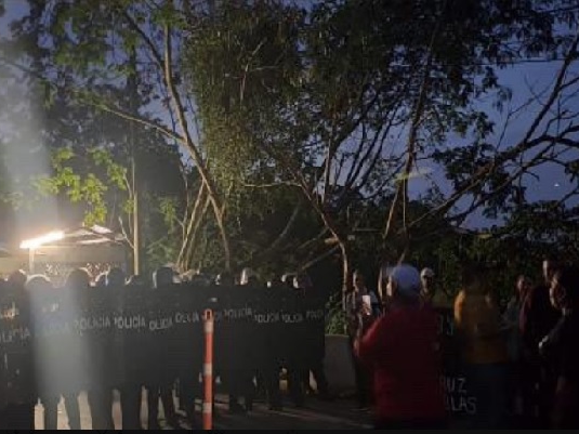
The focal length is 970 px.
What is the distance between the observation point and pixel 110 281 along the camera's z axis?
10.5 m

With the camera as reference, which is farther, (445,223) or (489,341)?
(445,223)

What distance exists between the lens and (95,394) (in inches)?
395

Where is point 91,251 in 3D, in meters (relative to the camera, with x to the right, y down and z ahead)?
(-3.85, 0.67, 18.75)

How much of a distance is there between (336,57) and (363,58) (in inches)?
17.0

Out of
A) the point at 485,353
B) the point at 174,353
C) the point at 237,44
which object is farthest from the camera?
the point at 237,44

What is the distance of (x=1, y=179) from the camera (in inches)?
781

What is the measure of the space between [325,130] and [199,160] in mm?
2408

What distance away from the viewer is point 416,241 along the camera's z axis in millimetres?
18122

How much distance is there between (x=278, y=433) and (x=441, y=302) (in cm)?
535

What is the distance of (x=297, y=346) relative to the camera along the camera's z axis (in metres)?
12.7

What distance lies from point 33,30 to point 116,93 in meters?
3.65

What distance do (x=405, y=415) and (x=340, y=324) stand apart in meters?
10.7

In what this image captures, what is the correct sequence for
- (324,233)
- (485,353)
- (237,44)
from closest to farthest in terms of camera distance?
(485,353) < (237,44) < (324,233)

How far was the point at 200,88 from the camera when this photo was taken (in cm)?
1609

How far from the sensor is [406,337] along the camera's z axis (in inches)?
220

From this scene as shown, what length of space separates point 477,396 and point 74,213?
23.3 m

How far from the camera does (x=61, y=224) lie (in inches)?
930

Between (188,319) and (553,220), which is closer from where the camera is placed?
(188,319)

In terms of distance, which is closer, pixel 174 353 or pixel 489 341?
pixel 489 341

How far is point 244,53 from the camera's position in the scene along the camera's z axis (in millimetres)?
15887

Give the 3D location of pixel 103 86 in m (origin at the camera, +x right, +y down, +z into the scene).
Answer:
(-3.16, -2.22, 16.39)

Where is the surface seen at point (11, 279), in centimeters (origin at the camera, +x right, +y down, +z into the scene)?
(-289, 65, 1002)
